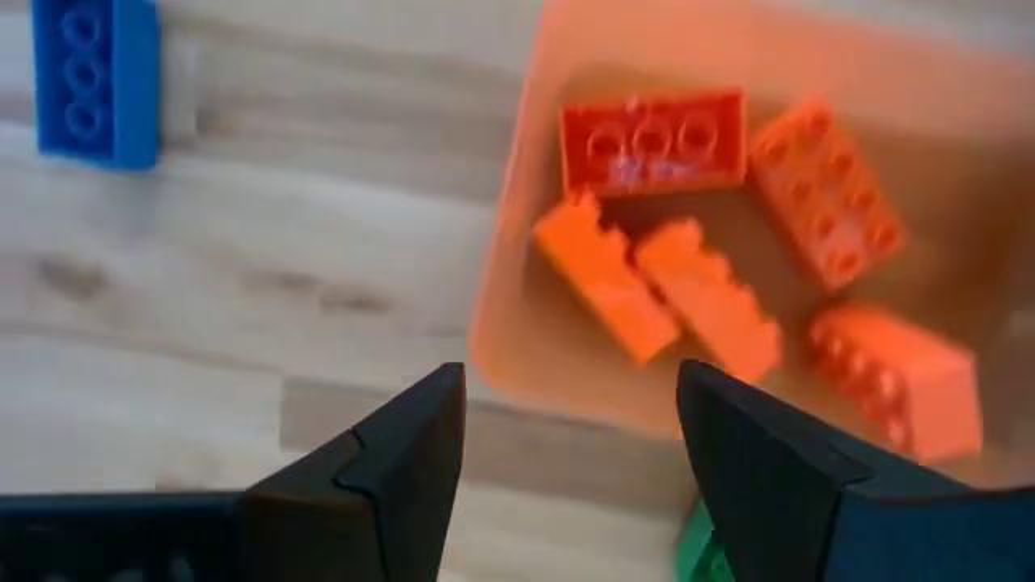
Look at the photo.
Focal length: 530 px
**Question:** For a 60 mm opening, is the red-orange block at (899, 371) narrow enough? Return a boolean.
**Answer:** True

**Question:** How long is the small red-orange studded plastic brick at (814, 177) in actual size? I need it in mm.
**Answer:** 63 mm

